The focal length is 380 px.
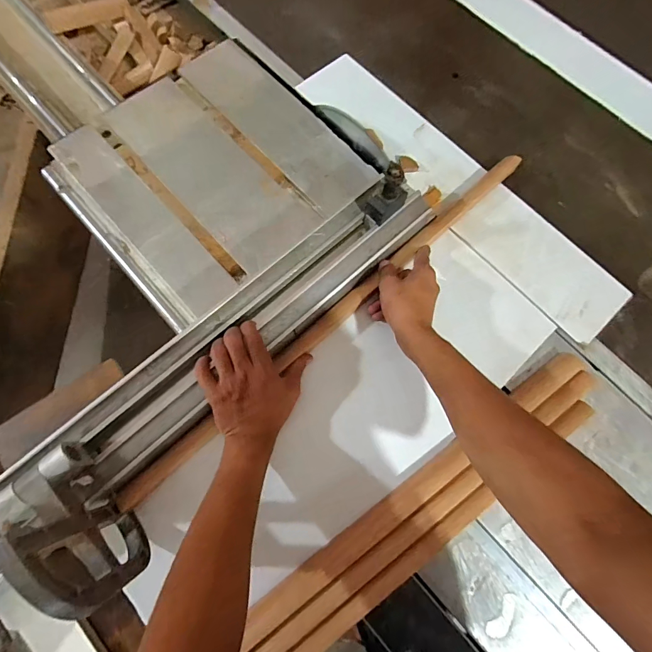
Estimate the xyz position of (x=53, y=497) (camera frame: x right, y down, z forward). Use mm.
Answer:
(-256, 161, 358)

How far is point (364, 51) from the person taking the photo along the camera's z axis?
2.199ft

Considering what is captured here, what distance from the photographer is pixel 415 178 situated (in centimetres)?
58.9

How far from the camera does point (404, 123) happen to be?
62.5 centimetres

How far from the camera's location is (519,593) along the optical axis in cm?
44.4

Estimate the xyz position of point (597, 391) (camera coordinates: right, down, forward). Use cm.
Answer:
(36.0, 8.6, 50.5)

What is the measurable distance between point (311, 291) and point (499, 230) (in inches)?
12.15

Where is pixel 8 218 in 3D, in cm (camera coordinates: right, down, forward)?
(-85.2, -28.9, 102.4)

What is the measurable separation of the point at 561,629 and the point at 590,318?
1.271 feet

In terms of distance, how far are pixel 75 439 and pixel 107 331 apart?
1.044 meters

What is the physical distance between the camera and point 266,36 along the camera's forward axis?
0.678 meters

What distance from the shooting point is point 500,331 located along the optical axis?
52.7 cm

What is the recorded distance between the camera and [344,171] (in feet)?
1.944

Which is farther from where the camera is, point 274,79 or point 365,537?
point 274,79

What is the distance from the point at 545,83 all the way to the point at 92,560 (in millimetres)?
919

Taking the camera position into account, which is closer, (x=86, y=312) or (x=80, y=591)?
(x=80, y=591)

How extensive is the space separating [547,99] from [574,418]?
1.741 feet

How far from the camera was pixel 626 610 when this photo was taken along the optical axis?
0.787ft

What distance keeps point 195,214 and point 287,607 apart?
514 millimetres

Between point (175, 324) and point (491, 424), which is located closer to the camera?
point (491, 424)

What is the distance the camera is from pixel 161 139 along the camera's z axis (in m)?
0.596

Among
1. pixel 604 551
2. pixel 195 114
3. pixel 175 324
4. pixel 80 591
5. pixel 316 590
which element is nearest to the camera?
pixel 604 551

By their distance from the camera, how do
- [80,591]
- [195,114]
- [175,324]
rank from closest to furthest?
[80,591] → [175,324] → [195,114]
